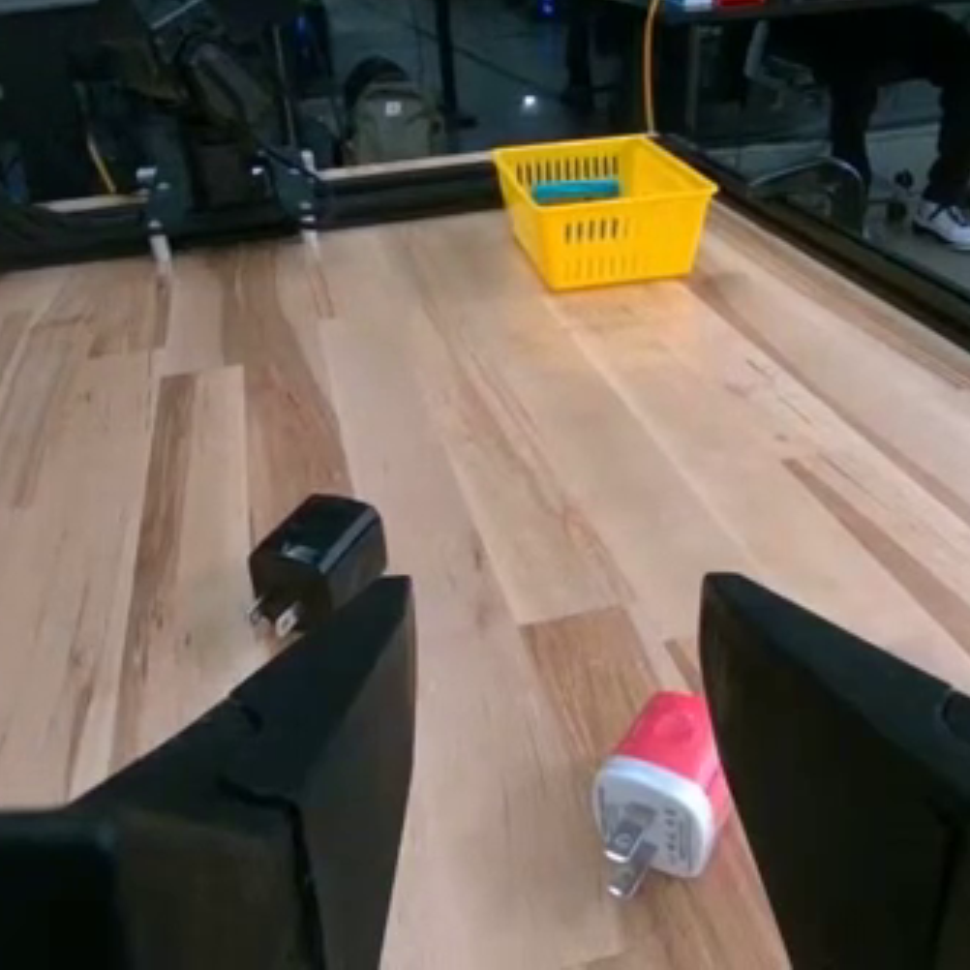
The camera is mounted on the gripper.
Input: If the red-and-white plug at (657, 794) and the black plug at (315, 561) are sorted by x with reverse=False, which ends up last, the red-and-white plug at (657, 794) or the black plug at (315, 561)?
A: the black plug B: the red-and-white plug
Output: B
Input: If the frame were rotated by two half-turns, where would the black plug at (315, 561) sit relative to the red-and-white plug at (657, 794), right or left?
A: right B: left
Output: B
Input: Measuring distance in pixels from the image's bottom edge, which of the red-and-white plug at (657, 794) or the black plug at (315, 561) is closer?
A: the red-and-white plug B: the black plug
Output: A
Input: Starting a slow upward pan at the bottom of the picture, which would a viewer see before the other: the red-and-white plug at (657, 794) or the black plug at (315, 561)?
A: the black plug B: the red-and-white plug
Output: B
